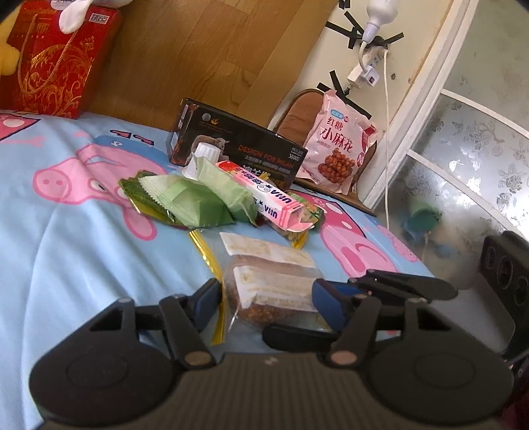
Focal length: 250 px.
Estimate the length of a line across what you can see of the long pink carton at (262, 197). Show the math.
True size ≈ 2.8 cm
Opposite edges: (256, 207), (271, 184)
Size in the image = √((271 − 256)² + (207 − 184)²) = 27 px
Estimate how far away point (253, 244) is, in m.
0.168
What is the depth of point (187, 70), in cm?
39.9
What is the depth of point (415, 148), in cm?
68.4
